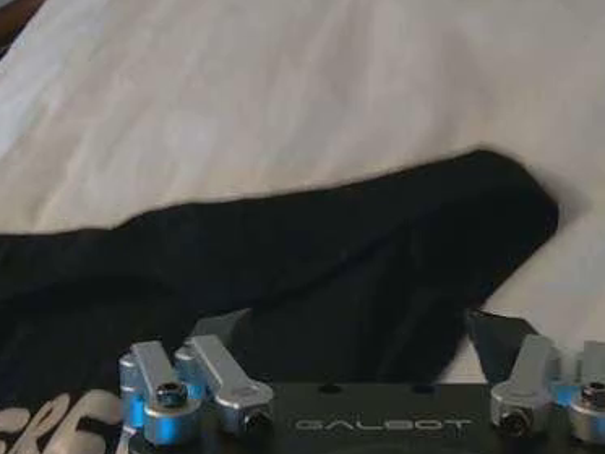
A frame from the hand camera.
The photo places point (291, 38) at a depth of 0.504 m.
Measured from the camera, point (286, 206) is 0.349 m away.
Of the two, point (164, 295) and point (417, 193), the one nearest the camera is point (417, 193).
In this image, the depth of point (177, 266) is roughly 0.373 m.
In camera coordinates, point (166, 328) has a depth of 0.359 m.
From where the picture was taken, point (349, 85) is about 0.419 m away.
